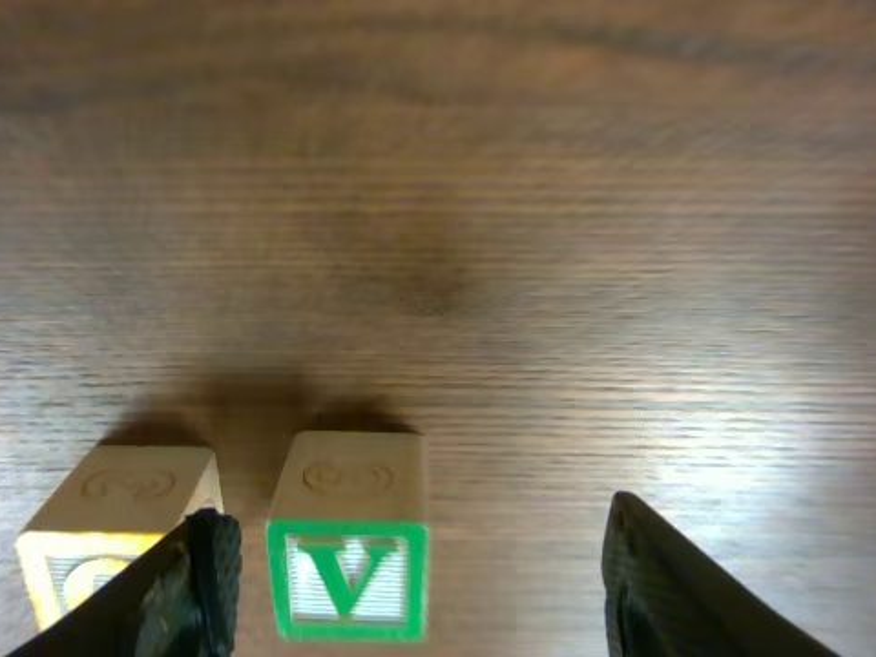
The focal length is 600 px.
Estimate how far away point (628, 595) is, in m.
0.086
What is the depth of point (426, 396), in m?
0.133
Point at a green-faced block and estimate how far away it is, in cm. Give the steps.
Location: (349, 528)
Opposite edges: (269, 537), (429, 537)
Span in the image = 429 − 269 = 160 px
Real span ≈ 3.0 cm
Depth = focal length × real span / span in the image = 600 × 3.0 / 160 = 11.2 cm
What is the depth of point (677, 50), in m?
0.107
